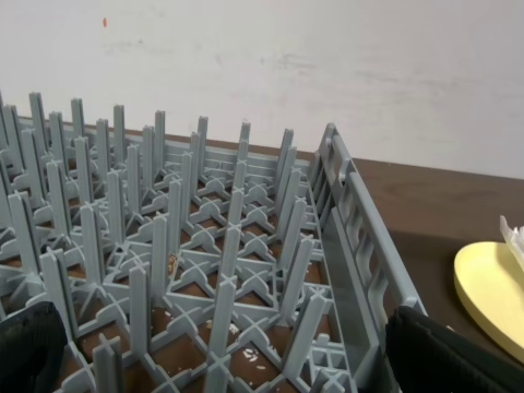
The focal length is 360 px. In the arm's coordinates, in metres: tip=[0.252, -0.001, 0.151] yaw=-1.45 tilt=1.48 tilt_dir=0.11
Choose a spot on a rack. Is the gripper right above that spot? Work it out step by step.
Rack: pixel (250, 355)
Where the gripper would land: below the image
Gap right in the image ~ 0.039 m
Gap up in the image ~ 0.101 m
Image right, in the arm's axes = (cos(yaw), sin(yaw)) = (cos(-1.45), sin(-1.45)) = (0.121, -0.993)
Image up, in the arm's axes = (-sin(yaw), cos(yaw)) = (0.993, 0.121)
Move = gap right * image right + gap up * image up = 0.039 * (0.121, -0.993) + 0.101 * (0.993, 0.121) = (0.105, -0.027) m
Goal = tip + move = (0.252, -0.001) + (0.105, -0.027) = (0.357, -0.028) m
Length of the move = sqrt(0.105**2 + (-0.027)**2) = 0.108 m
Lined up (within 0.02 m)? 0.108 >= 0.02, so no
